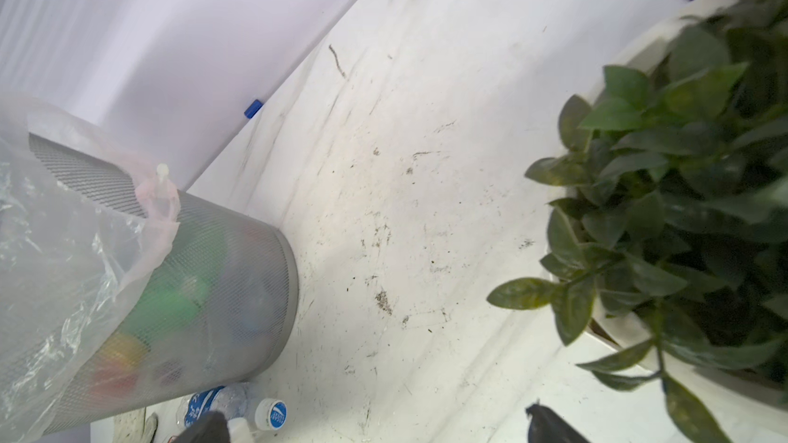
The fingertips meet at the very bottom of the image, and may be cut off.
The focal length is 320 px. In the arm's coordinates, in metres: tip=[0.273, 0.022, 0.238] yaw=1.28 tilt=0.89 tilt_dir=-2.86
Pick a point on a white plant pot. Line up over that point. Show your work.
White plant pot: at (745, 398)
Going straight down, the gripper lands at: (511, 360)
Offset right in the image ≈ 0.101 m
Offset up in the image ≈ 0.004 m
Image right, in the arm's axes = (cos(yaw), sin(yaw)) = (cos(1.28), sin(1.28)) = (0.287, 0.958)
Image up, in the arm's axes = (-sin(yaw), cos(yaw)) = (-0.958, 0.287)
Move = offset right × image right + offset up × image up = 0.101 × (0.287, 0.958) + 0.004 × (-0.958, 0.287) = (0.025, 0.098) m
New position = tip + move = (0.273, 0.022) + (0.025, 0.098) = (0.298, 0.120) m
Distance to move = √(0.025² + 0.098²) = 0.101 m
Lined up before moving (within 0.02 m)? 0.101 ≥ 0.02, so no
